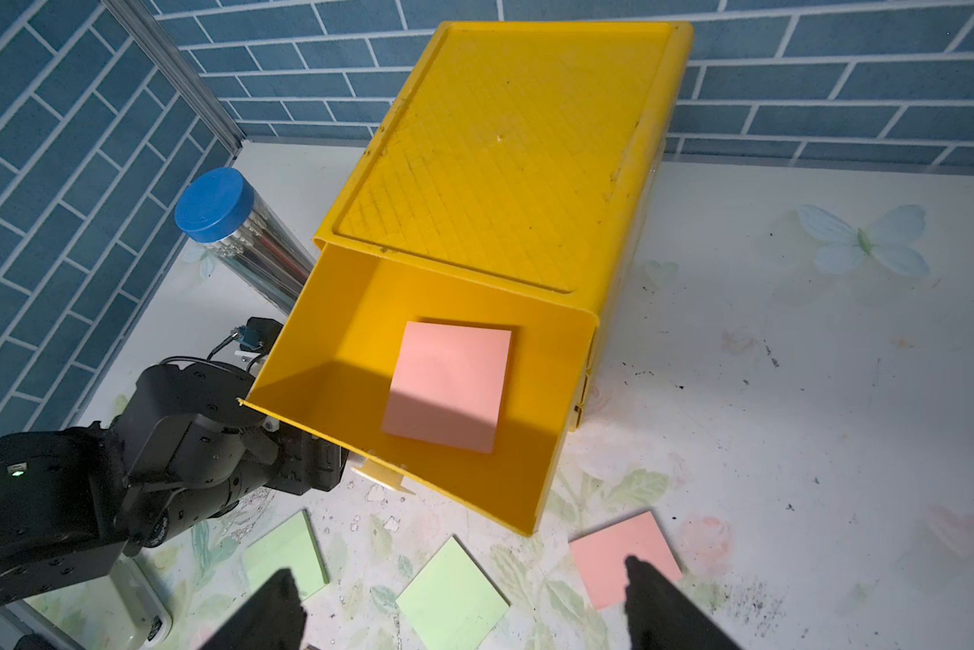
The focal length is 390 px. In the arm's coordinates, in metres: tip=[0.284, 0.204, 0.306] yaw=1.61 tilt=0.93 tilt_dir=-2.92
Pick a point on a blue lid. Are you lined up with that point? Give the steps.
Blue lid: at (218, 200)
Going straight down, the gripper lands at: (537, 566)
Gap right in the picture ≈ -0.233 m
Gap up in the picture ≈ 0.259 m
Picture right, in the arm's axes = (cos(yaw), sin(yaw)) = (cos(1.61), sin(1.61)) = (-0.039, 0.999)
Picture up, in the arm's axes = (-sin(yaw), cos(yaw)) = (-0.999, -0.039)
Move = gap right × picture right + gap up × picture up = -0.233 × (-0.039, 0.999) + 0.259 × (-0.999, -0.039) = (-0.250, -0.243) m
Goal = tip + move = (0.284, 0.204) + (-0.250, -0.243) = (0.034, -0.039) m
Length of the move = √((-0.250)² + (-0.243)²) = 0.349 m
Lined up (within 0.02 m)? 0.349 ≥ 0.02, so no
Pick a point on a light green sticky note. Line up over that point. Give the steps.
Light green sticky note: at (452, 607)
Going straight down, the gripper lands at: (537, 566)
Gap right in the picture ≈ -0.079 m
Gap up in the picture ≈ -0.032 m
Picture right, in the arm's axes = (cos(yaw), sin(yaw)) = (cos(1.61), sin(1.61)) = (-0.039, 0.999)
Picture up, in the arm's axes = (-sin(yaw), cos(yaw)) = (-0.999, -0.039)
Move = gap right × picture right + gap up × picture up = -0.079 × (-0.039, 0.999) + (-0.032) × (-0.999, -0.039) = (0.035, -0.078) m
Goal = tip + move = (0.284, 0.204) + (0.035, -0.078) = (0.319, 0.126) m
Length of the move = √(0.035² + (-0.078)²) = 0.085 m
Lined up before moving (within 0.02 m)? 0.085 ≥ 0.02, so no
